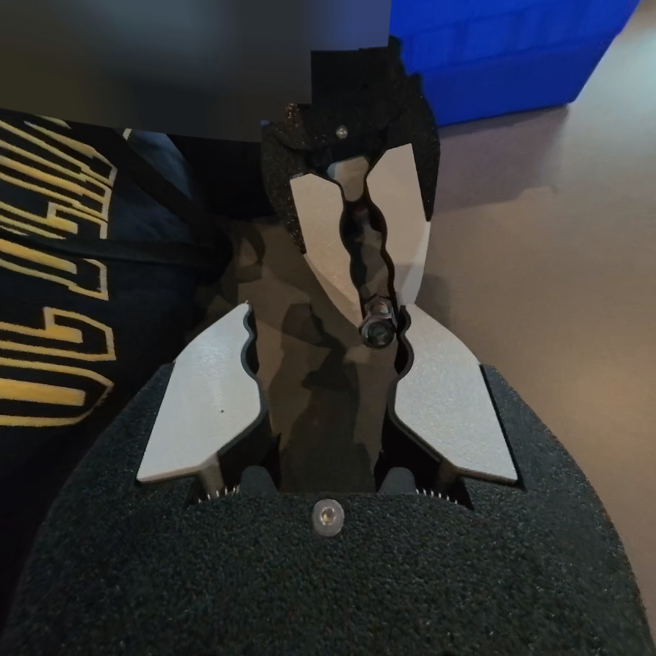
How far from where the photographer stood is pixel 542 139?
26.3 cm

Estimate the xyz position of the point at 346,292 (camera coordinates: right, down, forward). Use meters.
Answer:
(0.010, -0.020, 0.154)

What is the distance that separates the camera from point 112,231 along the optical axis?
0.140m

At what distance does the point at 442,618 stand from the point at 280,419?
0.131 meters

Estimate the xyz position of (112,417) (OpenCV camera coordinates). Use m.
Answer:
(-0.093, 0.039, 0.119)

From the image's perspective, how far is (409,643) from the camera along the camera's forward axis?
0.036m

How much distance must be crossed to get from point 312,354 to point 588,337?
165 mm

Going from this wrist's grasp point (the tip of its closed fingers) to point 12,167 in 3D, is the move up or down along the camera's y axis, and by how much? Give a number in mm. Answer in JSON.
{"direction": "up", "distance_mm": 58}

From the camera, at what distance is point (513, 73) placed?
0.837 feet

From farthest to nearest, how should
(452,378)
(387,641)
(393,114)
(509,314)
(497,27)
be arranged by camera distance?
(497,27) → (509,314) → (393,114) → (452,378) → (387,641)

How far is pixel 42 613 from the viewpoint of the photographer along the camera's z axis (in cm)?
4.1

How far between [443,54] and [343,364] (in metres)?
0.284

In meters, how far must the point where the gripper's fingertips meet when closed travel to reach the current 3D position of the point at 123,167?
0.133

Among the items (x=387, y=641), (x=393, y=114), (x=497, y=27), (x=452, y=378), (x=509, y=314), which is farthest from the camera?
(x=497, y=27)

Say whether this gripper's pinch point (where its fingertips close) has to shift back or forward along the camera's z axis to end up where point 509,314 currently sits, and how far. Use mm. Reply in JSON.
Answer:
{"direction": "forward", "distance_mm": 34}

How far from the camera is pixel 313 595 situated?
0.131 feet

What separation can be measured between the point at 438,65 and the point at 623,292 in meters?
0.241

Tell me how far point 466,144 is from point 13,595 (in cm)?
41.4

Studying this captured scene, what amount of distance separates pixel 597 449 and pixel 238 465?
17.0 cm

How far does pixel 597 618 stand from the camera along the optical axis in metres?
0.041

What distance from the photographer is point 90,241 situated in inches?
4.97

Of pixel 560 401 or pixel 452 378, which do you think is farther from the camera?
pixel 560 401

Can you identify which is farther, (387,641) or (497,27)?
(497,27)

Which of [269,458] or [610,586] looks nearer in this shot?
[610,586]

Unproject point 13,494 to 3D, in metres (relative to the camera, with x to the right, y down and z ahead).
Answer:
(-0.101, 0.054, 0.089)

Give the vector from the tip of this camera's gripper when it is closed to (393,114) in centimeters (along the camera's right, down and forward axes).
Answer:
(3.4, -9.7, -0.4)

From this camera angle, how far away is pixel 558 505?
5.3 cm
